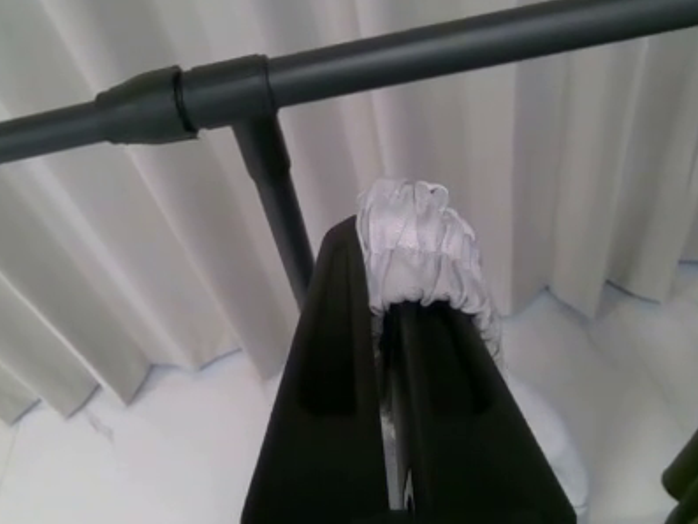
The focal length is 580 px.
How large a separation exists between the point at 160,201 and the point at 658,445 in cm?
111.5

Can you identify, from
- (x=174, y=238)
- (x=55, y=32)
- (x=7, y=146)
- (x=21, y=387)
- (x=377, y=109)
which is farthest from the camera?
(x=21, y=387)

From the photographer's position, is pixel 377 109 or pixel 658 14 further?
pixel 377 109

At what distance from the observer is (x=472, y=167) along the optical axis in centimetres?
110.9

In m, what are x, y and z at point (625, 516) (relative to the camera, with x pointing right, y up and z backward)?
(0.532, -0.492, -1.122)

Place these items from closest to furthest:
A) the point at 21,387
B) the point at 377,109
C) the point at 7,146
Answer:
the point at 7,146 → the point at 377,109 → the point at 21,387

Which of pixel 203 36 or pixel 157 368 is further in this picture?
pixel 157 368

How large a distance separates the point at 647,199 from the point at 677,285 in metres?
0.37

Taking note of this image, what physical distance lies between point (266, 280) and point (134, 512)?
23.61 inches

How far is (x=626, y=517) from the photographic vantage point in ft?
3.67

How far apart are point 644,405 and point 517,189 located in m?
0.57

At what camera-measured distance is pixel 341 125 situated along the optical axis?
1.03 meters

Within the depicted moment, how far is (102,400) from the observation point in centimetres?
145.8

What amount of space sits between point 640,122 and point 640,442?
0.66m

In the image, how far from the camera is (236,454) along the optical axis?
4.302ft

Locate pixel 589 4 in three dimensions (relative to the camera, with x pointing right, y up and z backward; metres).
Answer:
(0.114, 0.123, -0.272)

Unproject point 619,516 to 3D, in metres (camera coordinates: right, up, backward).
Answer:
(0.523, -0.493, -1.124)

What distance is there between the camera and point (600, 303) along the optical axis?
1438mm

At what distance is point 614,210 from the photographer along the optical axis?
1.15 meters

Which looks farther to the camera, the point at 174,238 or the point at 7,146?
the point at 174,238

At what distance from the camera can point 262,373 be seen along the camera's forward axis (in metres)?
1.43

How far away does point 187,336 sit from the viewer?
1.38 m

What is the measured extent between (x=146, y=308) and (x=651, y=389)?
1140 mm
